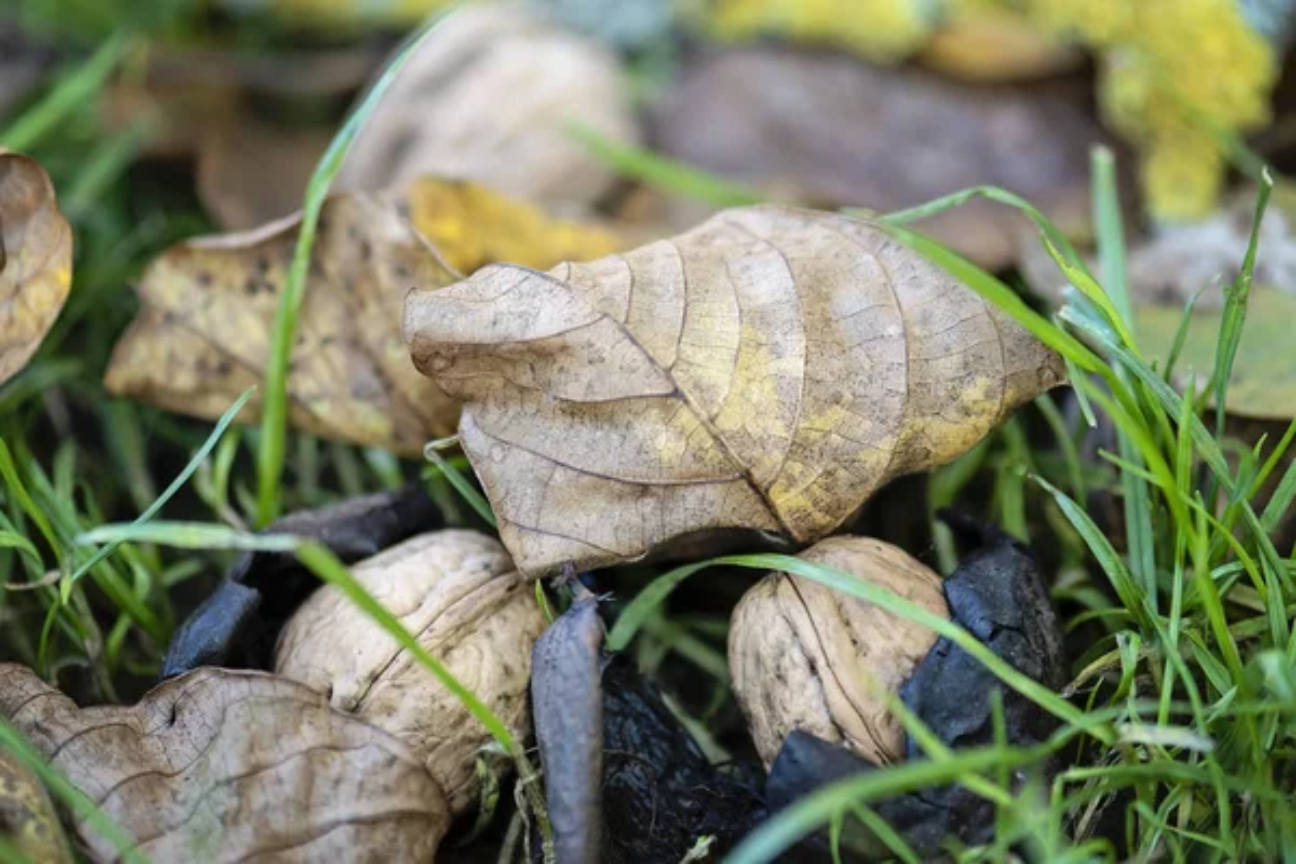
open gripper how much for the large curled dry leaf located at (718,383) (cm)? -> about 3.7 cm
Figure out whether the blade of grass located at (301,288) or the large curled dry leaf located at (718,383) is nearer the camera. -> the large curled dry leaf
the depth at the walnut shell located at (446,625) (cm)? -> about 22.3 cm
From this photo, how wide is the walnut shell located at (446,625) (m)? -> about 0.031 m
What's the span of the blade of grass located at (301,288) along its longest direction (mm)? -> about 73 mm
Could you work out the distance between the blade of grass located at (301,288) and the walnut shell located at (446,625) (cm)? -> about 5.8 cm
